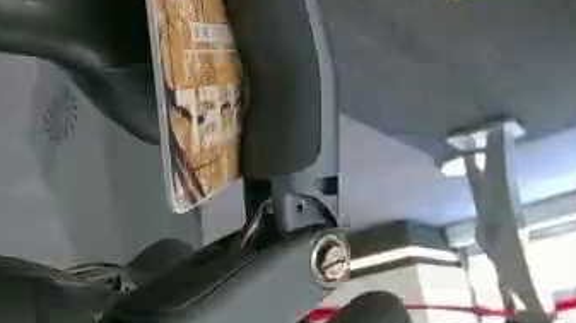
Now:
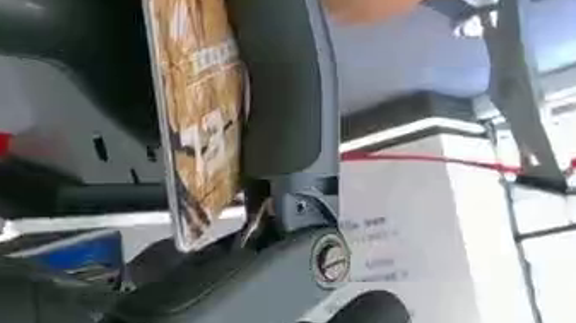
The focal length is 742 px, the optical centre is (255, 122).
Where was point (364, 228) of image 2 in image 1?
out of view
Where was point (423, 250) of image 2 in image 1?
out of view
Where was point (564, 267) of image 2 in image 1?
out of view
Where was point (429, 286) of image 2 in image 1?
out of view
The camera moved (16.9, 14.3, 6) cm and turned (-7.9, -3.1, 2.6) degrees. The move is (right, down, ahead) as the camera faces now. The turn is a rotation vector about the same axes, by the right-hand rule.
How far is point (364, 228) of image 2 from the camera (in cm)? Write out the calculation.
Same point in image 1: out of view, so can't triangulate
Depth by eye ≈ 555.3 cm
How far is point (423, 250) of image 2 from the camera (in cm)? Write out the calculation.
Same point in image 1: out of view, so can't triangulate
Depth by eye ≈ 528.9 cm
